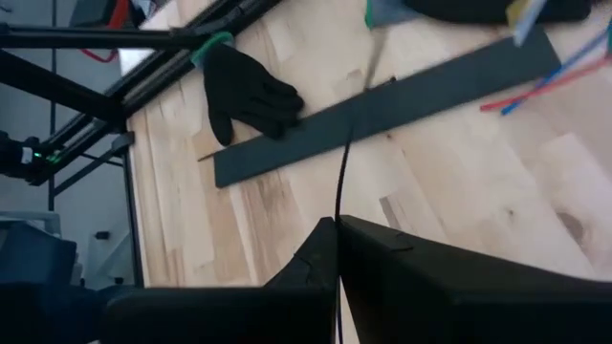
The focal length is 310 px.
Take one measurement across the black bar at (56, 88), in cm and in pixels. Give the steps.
Real span ~ 4.3 cm
Edge pixels: (51, 101), (62, 76)
Apparent span = sqrt((62 - 51)**2 + (101 - 76)**2) = 27 px
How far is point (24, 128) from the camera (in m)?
2.548
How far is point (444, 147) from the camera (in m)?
0.309
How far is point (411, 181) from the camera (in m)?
0.316
